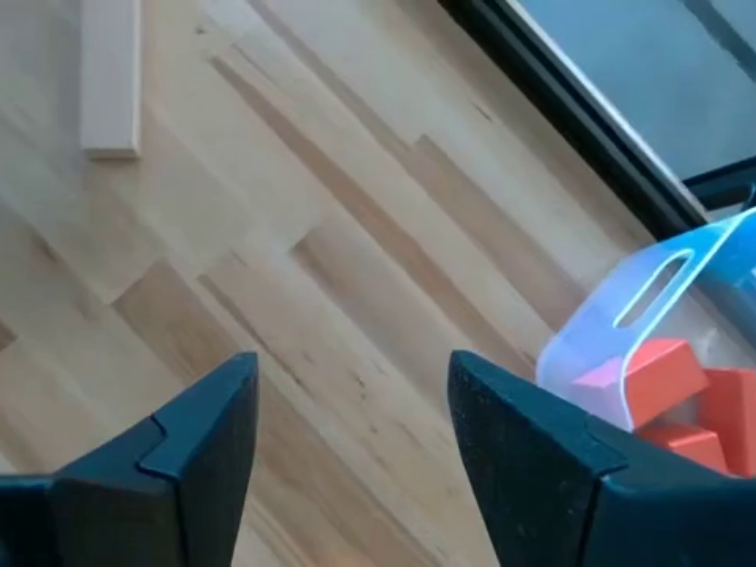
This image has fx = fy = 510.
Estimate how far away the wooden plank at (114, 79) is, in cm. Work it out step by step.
Physical span ≈ 3.2 cm
Edges: (81, 79), (140, 79)
Span in the image = 140 - 81 = 59 px
Distance = focal length * physical span / span in the image = 510 * 3.2 / 59 = 27.7 cm
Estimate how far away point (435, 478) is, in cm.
29.4
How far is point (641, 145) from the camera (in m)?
0.320
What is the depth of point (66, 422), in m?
0.264
